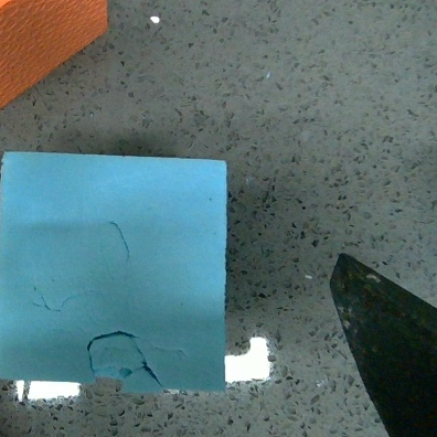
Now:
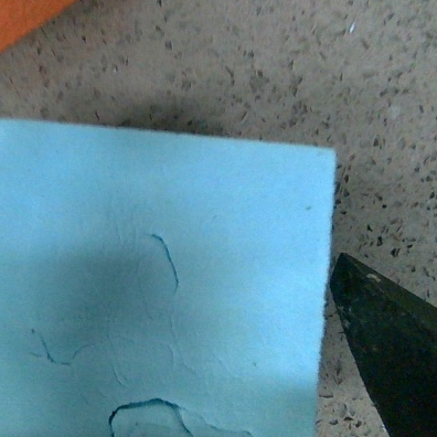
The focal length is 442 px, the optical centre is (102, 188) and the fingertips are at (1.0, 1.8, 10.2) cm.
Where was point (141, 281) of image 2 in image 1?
[104, 253]
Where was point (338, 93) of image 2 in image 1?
[261, 124]
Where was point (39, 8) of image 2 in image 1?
[32, 73]
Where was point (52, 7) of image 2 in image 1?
[42, 71]
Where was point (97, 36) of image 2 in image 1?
[77, 91]
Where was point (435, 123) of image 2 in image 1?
[337, 142]
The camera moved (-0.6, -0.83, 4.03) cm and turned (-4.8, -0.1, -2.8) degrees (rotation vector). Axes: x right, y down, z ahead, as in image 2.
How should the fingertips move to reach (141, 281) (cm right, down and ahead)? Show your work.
Same point in image 1: (104, 253)
Lens distortion: small
With the camera's turn undone = (104, 253) rotated by (4.8, 0.1, 2.8) degrees = (103, 216)
Parallax in y = 216 − 281 = -65 px
Pixels from centre = 216 − 188 = 28 px
Depth = (focal length × move down − pixels from centre × move ahead) ÷ parallax = (442 × (-0.83) − 28 × 4.03) ÷ (-65) = (-366.86 − 112.84) ÷ (-65) = -479.7 ÷ (-65) = 7.4 cm
Right of the camera = (x − centre x) × depth ÷ focal length = (141 − 102) × 7.4 ÷ 442 = 0.7 cm
Down from the camera = (y − centre y) × depth ÷ focal length = (281 − 188) × 7.4 ÷ 442 = 1.6 cm
From the fingertips = (right, down, depth) − fingertips = (0.7, 1.6, 7.4) − (1.0, 1.8, 10.2) = (-0.3, -0.2, -2.8) cm
Between the fingers? maybe
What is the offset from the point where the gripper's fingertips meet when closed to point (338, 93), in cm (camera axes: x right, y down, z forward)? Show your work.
Same point in image 1: (261, 124)
Lens distortion: small
With the camera's turn undone = (261, 124) rotated by (4.8, 0.1, 2.8) degrees = (268, 94)
Parallax in x = 268 − 338 = -70 px
Pixels from centre = 268 − 102 = 166 px
Depth = (focal length × move right − pixels from centre × move ahead) ÷ parallax = (442 × (-0.6) − 166 × 4.03) ÷ (-70) = (-265.2 − 668.98) ÷ (-70) = -934.18 ÷ (-70) = 13.3 cm
Right of the camera = (x − centre x) × depth ÷ focal length = (338 − 102) × 13.3 ÷ 442 = 7.1 cm
Down from the camera = (y − centre y) × depth ÷ focal length = (93 − 188) × 13.3 ÷ 442 = -2.9 cm
From the fingertips = (right, down, depth) − fingertips = (7.1, -2.9, 13.3) − (1.0, 1.8, 10.2) = (6.1, -4.7, 3.1) cm
Between the fingers? no
